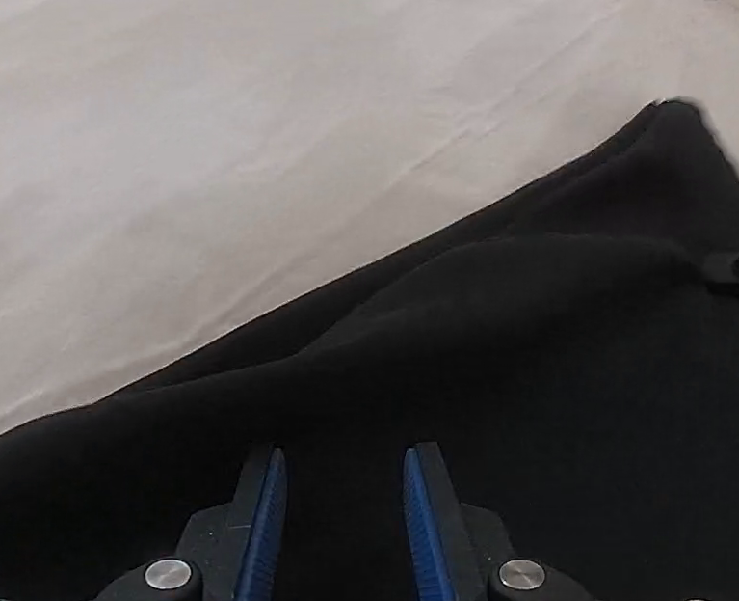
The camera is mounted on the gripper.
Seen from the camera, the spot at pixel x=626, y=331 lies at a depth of 22 centimeters.
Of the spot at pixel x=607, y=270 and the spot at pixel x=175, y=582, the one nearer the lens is the spot at pixel x=175, y=582.
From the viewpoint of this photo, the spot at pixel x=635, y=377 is 21 centimeters away.
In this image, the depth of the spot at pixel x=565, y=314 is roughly 20 centimeters.
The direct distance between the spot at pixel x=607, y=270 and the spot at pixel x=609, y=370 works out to 4 centimeters.
